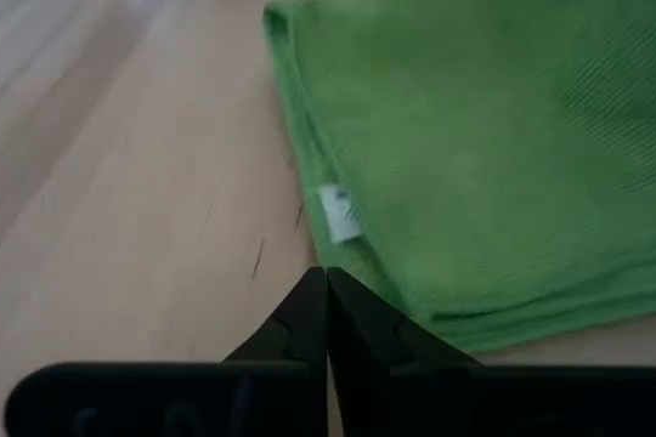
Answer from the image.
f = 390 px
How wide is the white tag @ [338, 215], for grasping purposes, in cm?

1.0 centimeters

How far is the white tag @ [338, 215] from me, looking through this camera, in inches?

5.3 inches

